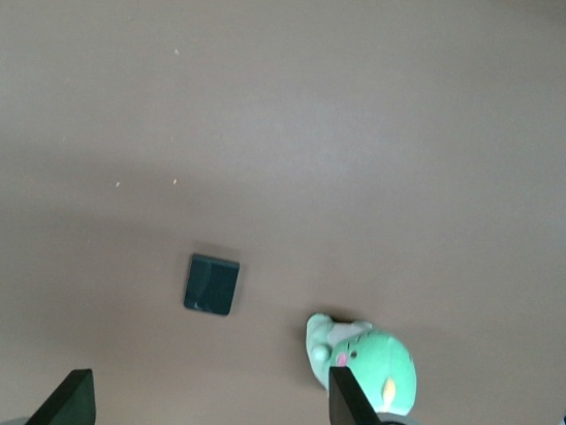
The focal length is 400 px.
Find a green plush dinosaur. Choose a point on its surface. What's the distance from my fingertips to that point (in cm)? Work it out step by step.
Where the fingertips would meet: at (211, 374), depth ≈ 16.4 cm
Green plush dinosaur: at (381, 364), depth ≈ 45.0 cm
Ahead = object depth − fingertip depth = 45.0 − 16.4 = 28.6 cm
Right of the fingertips ≈ 17.3 cm
Down from the fingertips ≈ 9.3 cm
Straight-line distance = √(ahead² + right² + down²) = √(28.6² + 17.3² + 9.3²) = 34.7 cm
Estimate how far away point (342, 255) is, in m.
0.600
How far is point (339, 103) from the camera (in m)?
0.558
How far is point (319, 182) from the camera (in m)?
0.579
